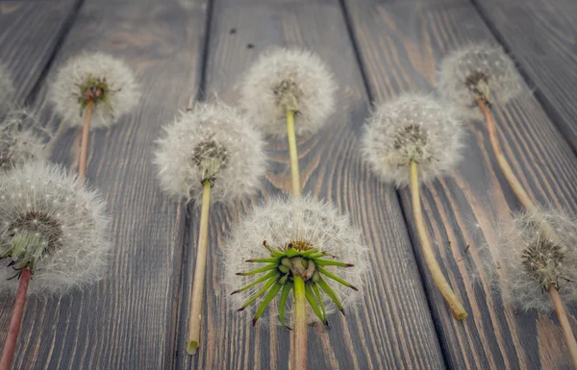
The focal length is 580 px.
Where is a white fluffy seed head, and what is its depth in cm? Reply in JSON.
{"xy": [294, 230], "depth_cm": 17.1}
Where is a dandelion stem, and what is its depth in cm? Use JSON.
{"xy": [198, 272], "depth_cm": 18.3}
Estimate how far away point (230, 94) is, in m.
0.252
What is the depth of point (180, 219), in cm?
20.6
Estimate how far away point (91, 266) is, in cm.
18.5
